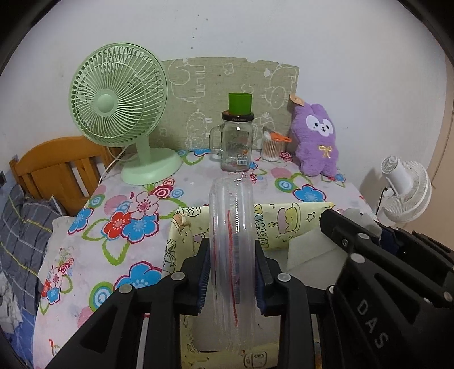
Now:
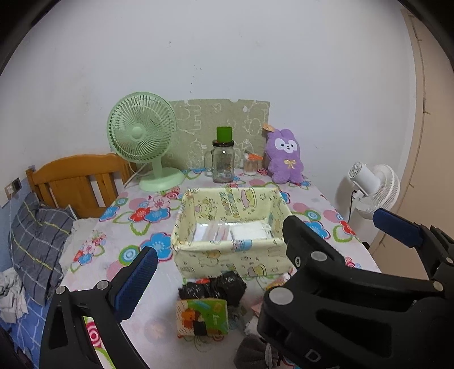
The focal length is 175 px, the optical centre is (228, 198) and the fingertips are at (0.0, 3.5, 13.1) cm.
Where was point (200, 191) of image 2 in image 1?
[201, 213]
